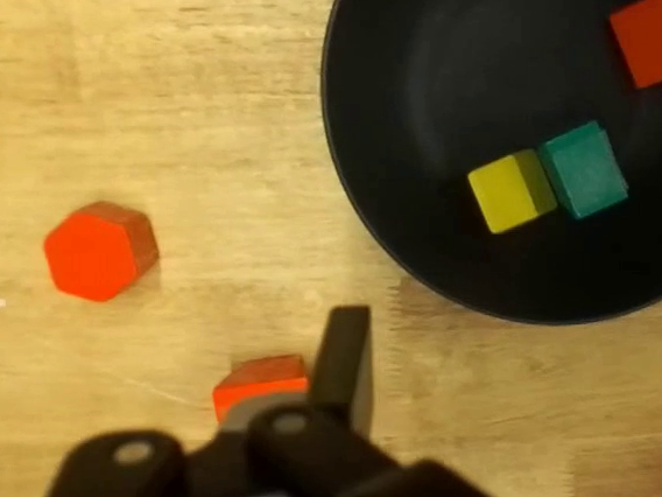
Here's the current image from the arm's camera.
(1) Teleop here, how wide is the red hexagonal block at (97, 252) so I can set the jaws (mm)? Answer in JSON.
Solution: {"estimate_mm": 43}
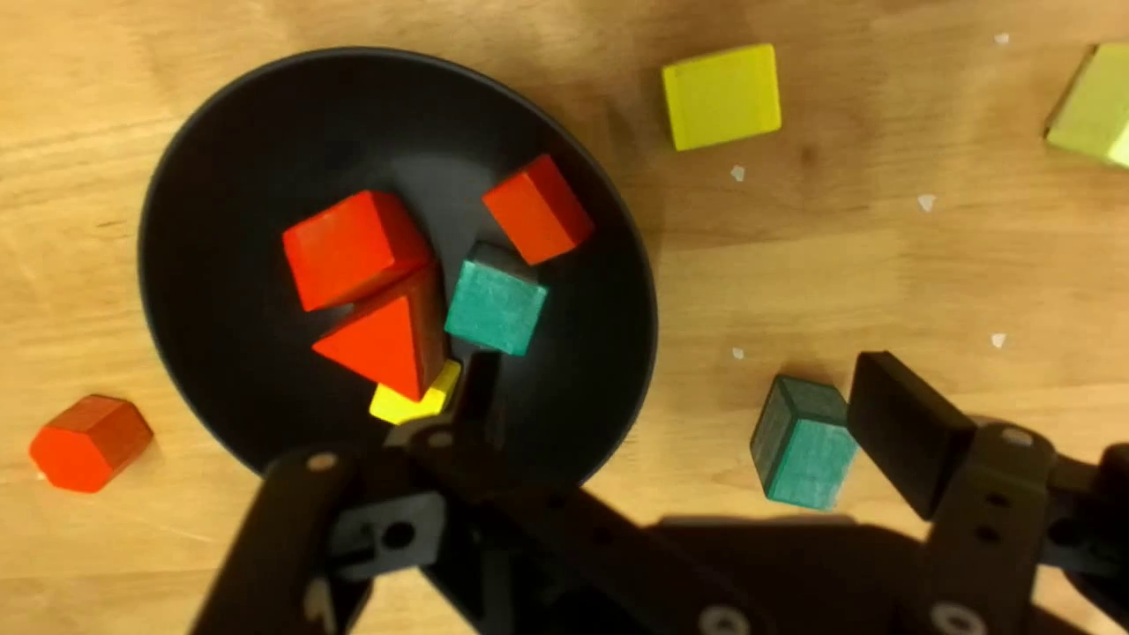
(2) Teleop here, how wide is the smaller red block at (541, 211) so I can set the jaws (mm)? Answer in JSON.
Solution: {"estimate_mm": 28}
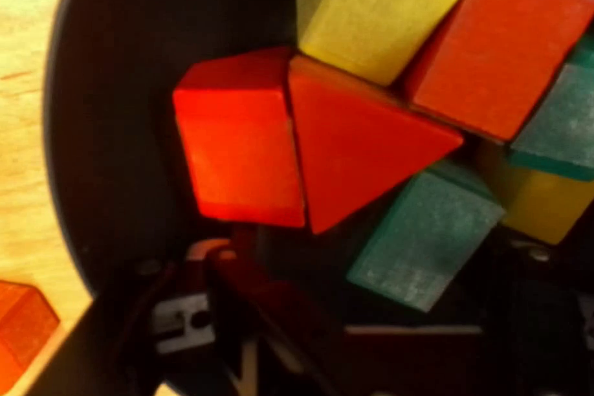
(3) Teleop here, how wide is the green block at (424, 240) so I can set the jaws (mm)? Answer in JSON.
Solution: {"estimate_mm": 27}
